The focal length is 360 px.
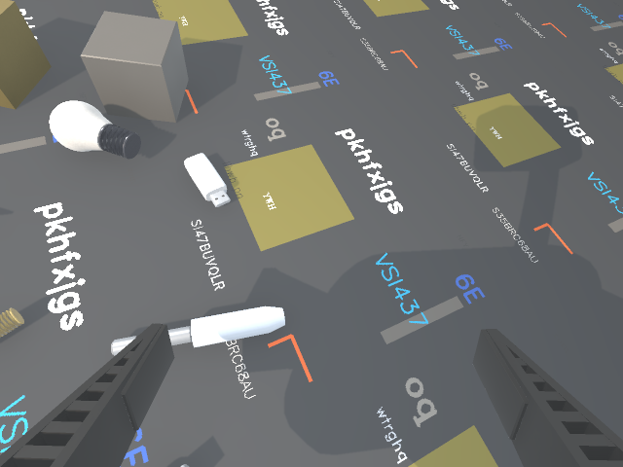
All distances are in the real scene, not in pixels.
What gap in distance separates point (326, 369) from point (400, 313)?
0.044 metres

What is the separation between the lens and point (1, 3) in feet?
0.586

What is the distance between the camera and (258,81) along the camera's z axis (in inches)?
9.11

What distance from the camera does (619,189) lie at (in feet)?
0.749

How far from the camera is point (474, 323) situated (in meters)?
0.170

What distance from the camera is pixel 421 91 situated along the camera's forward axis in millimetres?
249

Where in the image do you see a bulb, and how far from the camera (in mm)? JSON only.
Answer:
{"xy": [91, 130], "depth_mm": 171}

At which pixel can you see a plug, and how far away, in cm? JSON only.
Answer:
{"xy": [220, 328], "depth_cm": 14.3}

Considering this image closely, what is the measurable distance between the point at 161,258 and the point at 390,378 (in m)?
0.116

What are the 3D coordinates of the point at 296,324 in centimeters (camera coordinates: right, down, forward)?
(-0.7, 4.0, 15.9)

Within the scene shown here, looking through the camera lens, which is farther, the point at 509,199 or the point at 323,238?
the point at 509,199

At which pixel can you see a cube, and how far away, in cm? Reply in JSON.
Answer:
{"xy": [137, 66], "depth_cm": 17.4}

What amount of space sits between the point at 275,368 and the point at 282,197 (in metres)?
0.086

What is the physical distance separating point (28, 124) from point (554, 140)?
0.320 metres

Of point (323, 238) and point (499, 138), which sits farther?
point (499, 138)

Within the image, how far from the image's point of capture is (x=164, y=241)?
16.9 cm

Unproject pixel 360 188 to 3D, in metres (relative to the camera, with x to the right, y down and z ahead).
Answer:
(0.028, -0.025, 0.200)

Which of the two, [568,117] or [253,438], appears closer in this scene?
[253,438]

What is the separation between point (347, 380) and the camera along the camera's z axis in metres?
0.150

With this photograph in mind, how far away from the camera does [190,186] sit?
0.610 ft
